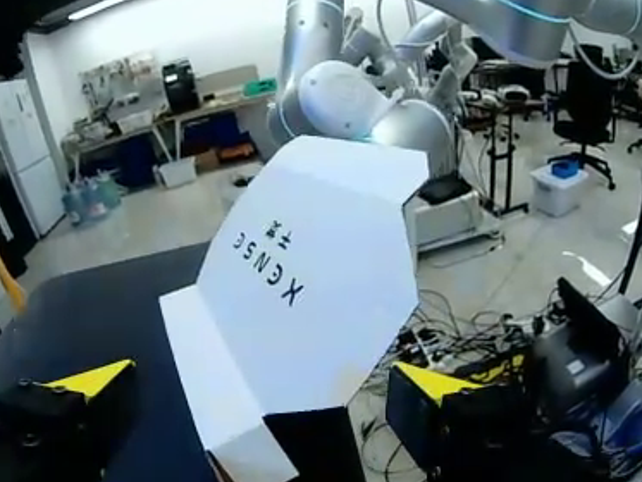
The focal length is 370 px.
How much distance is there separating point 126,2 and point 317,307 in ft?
17.735

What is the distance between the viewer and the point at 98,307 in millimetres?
604

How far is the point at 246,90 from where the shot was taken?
4227 mm

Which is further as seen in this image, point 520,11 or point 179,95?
point 179,95

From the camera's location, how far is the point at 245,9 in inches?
158.51

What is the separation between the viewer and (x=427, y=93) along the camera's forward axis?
181.8 cm

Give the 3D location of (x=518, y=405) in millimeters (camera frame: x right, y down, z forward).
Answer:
(56, 44, 82)

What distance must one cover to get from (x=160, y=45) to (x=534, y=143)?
478.3 centimetres

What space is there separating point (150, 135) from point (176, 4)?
1881 millimetres

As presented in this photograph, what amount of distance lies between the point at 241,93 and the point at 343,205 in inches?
181.14

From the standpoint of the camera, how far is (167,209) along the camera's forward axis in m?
3.291

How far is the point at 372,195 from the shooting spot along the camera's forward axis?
0.204 meters

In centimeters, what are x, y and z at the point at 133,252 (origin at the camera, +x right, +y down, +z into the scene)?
(-146.1, 9.1, 258.1)

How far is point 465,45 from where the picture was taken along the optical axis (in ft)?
4.670

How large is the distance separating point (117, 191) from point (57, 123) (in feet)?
5.015

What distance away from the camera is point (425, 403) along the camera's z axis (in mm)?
99

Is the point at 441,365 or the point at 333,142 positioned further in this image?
the point at 441,365

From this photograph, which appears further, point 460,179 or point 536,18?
point 460,179

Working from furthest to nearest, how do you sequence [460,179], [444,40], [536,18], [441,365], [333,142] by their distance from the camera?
[460,179] → [444,40] → [441,365] → [536,18] → [333,142]

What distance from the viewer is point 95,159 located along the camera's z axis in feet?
13.146

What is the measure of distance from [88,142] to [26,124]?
896mm

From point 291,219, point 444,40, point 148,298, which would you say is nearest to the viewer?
point 291,219

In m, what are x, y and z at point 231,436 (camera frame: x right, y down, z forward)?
(-0.046, 0.109, 0.177)
